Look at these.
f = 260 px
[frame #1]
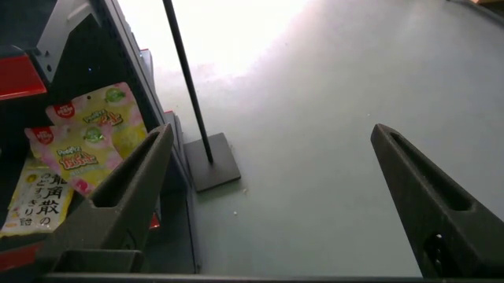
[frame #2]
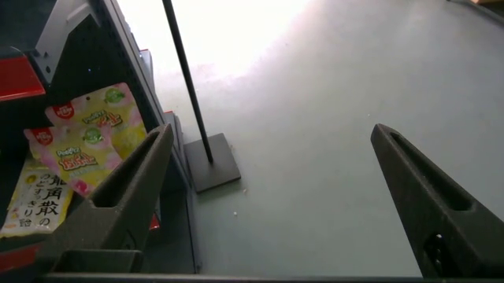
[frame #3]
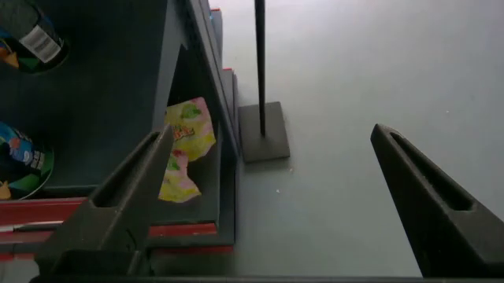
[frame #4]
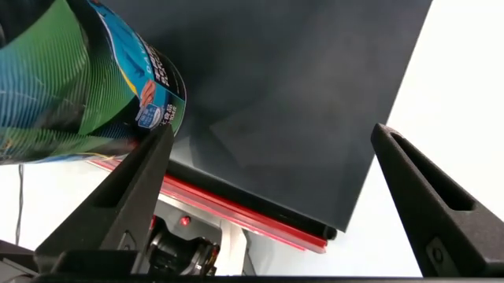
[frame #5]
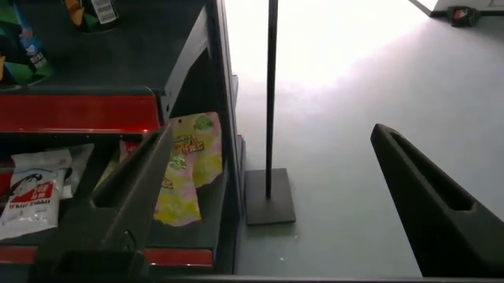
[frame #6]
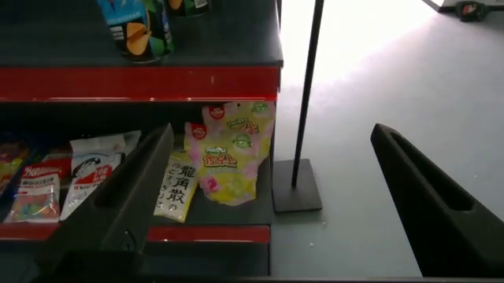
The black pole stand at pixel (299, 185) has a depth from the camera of 124 cm.
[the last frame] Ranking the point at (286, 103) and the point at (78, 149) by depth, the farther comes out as the point at (286, 103).
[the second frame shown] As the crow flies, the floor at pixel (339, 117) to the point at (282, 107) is 33 cm.
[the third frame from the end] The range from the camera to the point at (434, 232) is 8 cm.
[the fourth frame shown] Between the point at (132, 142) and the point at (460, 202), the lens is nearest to the point at (460, 202).
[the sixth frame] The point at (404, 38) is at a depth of 221 cm.
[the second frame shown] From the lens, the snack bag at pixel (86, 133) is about 51 cm away.
